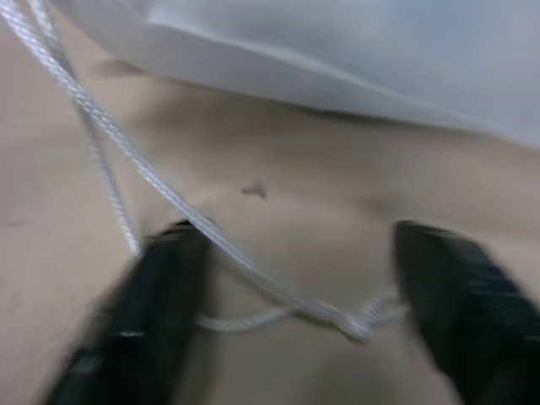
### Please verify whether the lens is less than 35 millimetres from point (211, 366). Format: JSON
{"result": false}

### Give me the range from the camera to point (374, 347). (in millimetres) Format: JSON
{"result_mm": 88}

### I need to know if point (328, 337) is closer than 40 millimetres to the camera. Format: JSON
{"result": false}

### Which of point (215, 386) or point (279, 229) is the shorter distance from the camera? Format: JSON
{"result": "point (215, 386)"}

